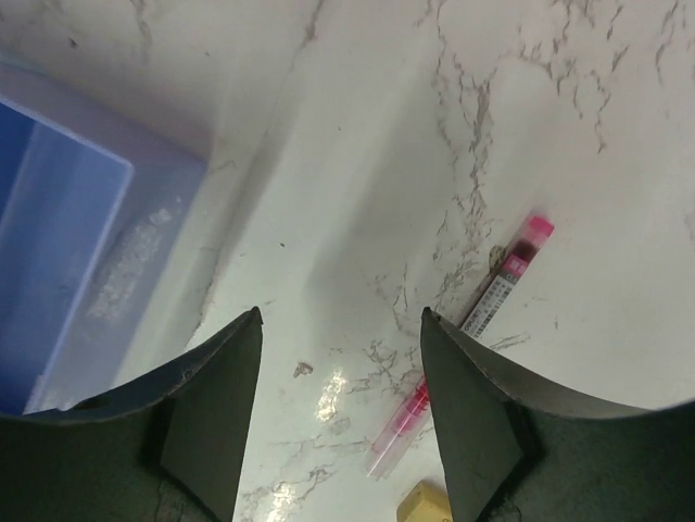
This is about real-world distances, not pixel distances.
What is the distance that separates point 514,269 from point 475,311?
0.97 inches

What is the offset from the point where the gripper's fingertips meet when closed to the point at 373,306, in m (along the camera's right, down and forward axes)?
(0.014, -0.001, 0.042)

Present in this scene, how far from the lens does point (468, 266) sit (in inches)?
7.32

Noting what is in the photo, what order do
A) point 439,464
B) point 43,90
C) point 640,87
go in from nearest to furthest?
1. point 43,90
2. point 640,87
3. point 439,464

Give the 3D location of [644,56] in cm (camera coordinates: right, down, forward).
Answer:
(11.8, -8.1, 16.6)

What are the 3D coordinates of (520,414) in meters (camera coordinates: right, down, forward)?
(0.027, 0.023, 0.065)

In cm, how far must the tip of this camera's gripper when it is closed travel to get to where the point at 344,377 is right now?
6.0

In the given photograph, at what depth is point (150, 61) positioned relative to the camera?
17.1cm

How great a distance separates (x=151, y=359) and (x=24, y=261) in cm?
7.0

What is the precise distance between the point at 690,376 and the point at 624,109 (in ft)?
0.415

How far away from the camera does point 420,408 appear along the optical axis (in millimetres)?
194

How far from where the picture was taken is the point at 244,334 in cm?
12.4

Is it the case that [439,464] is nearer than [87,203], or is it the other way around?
[87,203]

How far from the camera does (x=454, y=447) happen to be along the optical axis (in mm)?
104

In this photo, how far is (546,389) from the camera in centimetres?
7.9

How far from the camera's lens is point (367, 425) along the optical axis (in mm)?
204

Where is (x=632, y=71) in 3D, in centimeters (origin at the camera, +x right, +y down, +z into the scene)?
(11.4, -7.6, 16.7)

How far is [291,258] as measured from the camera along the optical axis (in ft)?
0.613

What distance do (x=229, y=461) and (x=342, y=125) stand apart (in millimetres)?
129

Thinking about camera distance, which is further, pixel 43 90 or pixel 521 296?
pixel 521 296

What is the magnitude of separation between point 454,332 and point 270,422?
0.404 ft

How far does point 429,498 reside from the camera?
0.201 meters

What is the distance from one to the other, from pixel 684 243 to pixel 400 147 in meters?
0.130

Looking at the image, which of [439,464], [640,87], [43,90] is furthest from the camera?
[439,464]

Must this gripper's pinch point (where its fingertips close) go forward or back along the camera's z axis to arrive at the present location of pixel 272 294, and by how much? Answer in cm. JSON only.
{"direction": "forward", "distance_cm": 4.2}

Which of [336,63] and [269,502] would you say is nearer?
[336,63]

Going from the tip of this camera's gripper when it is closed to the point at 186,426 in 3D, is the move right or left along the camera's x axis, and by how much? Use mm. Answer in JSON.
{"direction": "left", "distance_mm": 28}
